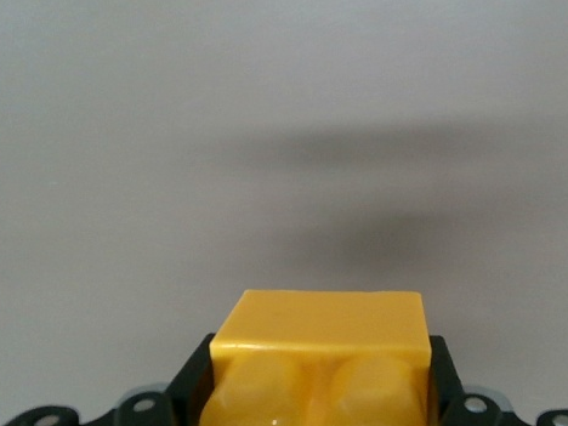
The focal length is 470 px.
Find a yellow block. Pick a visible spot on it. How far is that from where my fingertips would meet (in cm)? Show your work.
Where the fingertips would meet: at (325, 355), depth ≈ 16.4 cm
Yellow block: at (328, 367), depth ≈ 12.8 cm
Ahead = object depth − fingertip depth = 12.8 − 16.4 = -3.6 cm
Right of the fingertips ≈ 0.3 cm
Down from the fingertips ≈ -1.0 cm
Distance = √(ahead² + right² + down²) = √((-3.6)² + 0.3² + (-1.0)²) = 3.7 cm
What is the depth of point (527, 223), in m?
0.38
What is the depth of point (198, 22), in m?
0.35
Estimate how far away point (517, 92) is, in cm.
34.9
